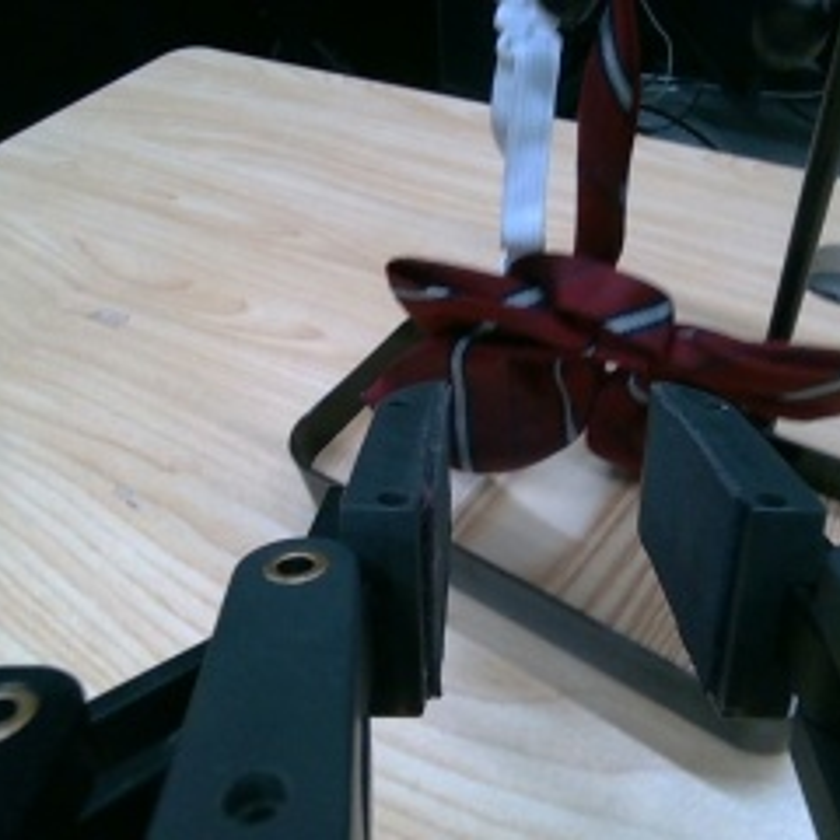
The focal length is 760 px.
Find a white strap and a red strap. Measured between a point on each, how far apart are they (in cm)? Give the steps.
White strap: pixel (526, 120), depth ≈ 17.8 cm
Red strap: pixel (603, 106), depth ≈ 16.8 cm
Gap across the image ≈ 1.7 cm
Depth gap = 17.8 − 16.8 = 1.0 cm
Straight-line distance = √(gap across the image² + depth gap²) = √(1.7² + 1.0²) = 2.0 cm
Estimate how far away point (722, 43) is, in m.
1.685
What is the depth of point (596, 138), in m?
0.173
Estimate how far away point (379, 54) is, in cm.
149.3
